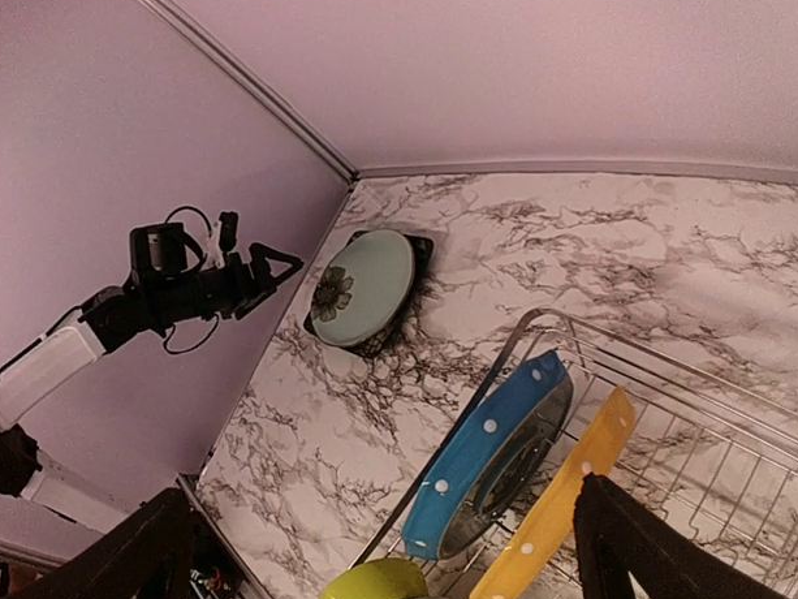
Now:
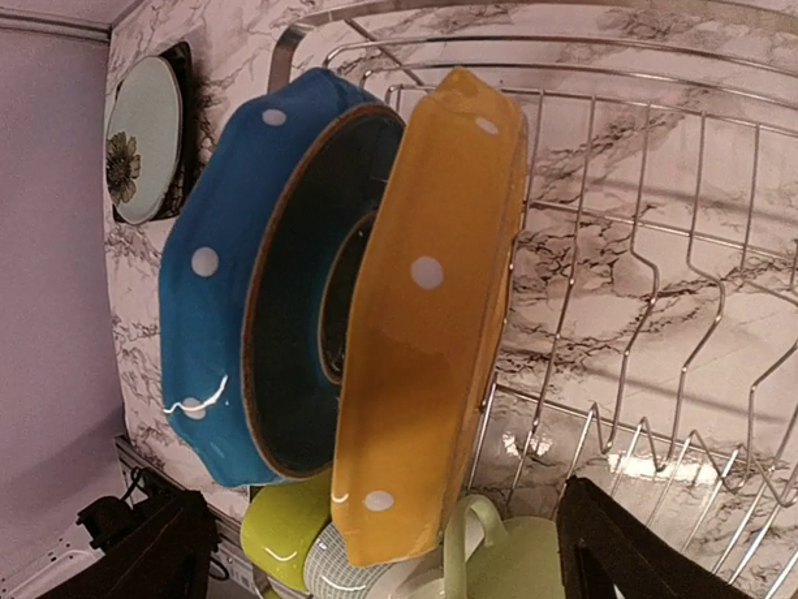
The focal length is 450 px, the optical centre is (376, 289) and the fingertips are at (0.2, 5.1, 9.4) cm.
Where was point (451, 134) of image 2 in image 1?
[611, 422]
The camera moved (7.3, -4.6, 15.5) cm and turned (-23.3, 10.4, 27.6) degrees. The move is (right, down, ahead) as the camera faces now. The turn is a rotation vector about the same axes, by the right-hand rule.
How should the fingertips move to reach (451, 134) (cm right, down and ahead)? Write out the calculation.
In image 1: (611, 422)
Lens distortion: too large to triangulate
Depth ~ 10.0 cm
Right of the camera ~ 1.7 cm
Down from the camera ~ -3.6 cm
Offset = (right, down, depth) - fingertips = (1.7, -3.6, 10.0) - (0.2, 5.1, 9.4) = (1.5, -8.7, 0.6) cm
Between the fingers? no
